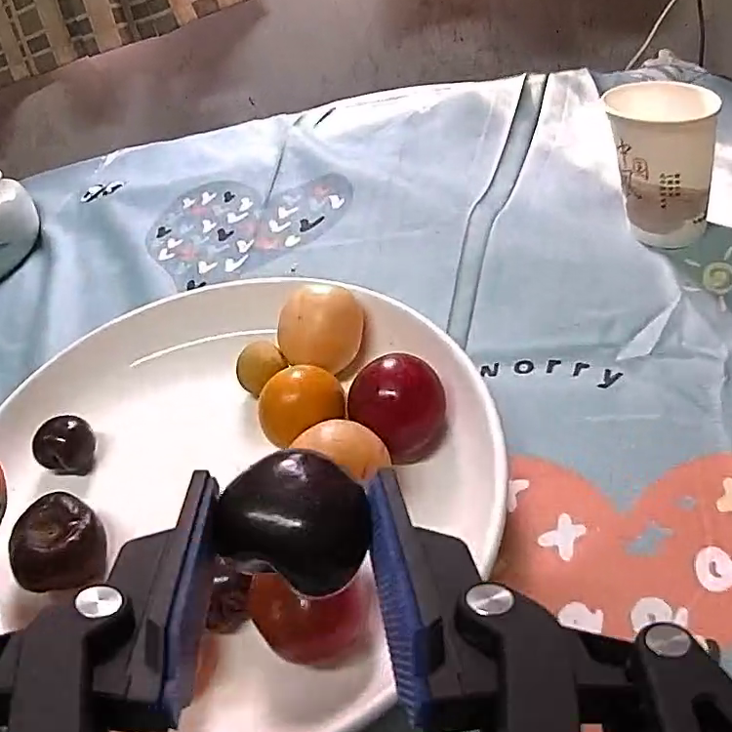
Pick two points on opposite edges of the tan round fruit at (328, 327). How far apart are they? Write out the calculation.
Real span: about 4.0 cm
Edges: (279, 317), (362, 335)
Apparent span = sqrt((362 - 279)^2 + (335 - 317)^2) = 85 px
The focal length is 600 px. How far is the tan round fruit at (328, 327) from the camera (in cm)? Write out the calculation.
Distance from the camera = focal length * real span / apparent span = 600 * 4.0 / 85 = 28.2 cm
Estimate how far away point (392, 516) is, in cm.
10.2
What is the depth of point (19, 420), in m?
0.300
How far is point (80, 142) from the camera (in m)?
1.160
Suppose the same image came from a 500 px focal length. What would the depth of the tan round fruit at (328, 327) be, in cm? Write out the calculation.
Distance from the camera = focal length * real span / apparent span = 500 * 4.0 / 85 = 23.5 cm
